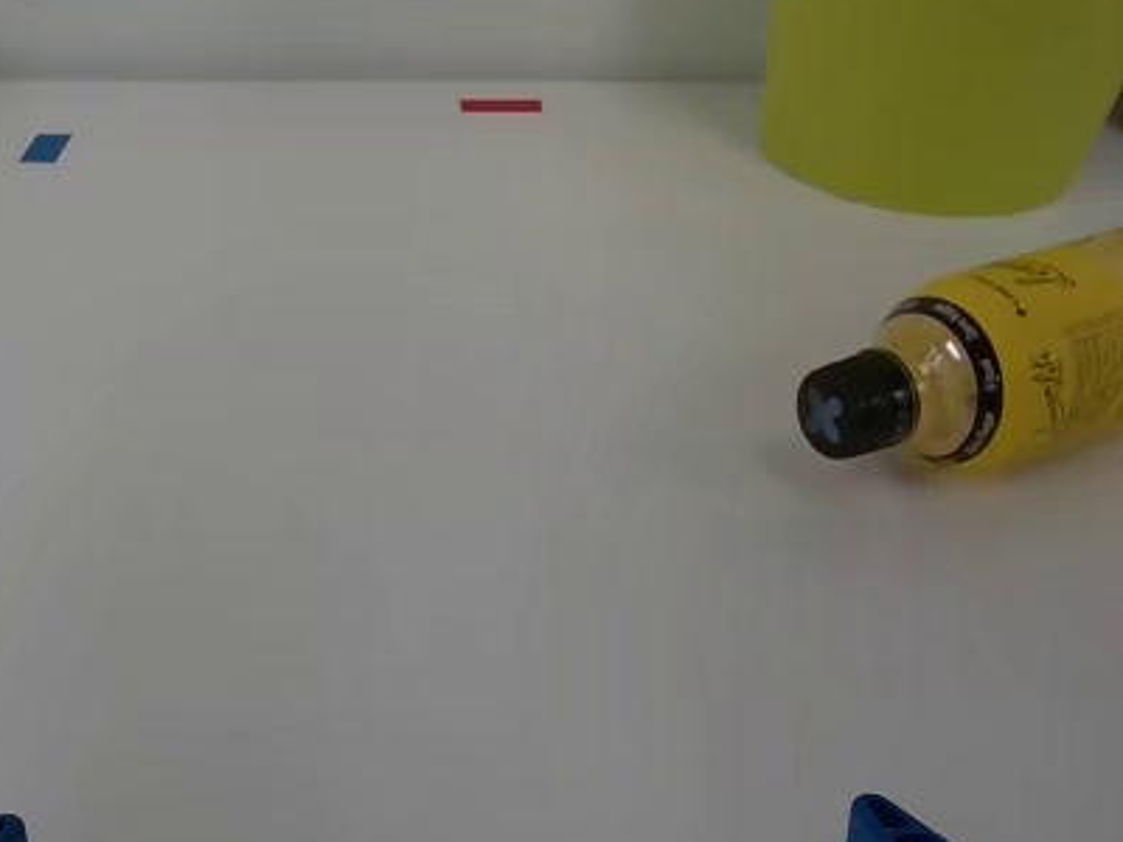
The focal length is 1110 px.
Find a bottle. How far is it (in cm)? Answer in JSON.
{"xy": [1012, 360], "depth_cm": 32.9}
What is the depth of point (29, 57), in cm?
64.6
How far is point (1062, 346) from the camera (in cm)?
33.2
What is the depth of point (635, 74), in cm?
64.9
